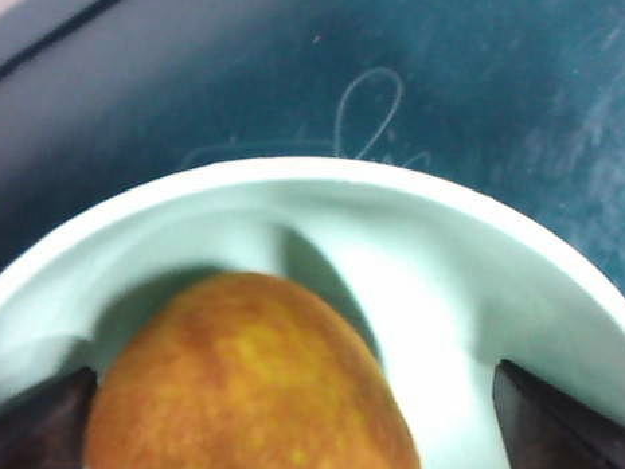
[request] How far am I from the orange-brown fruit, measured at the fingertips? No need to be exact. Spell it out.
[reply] two centimetres
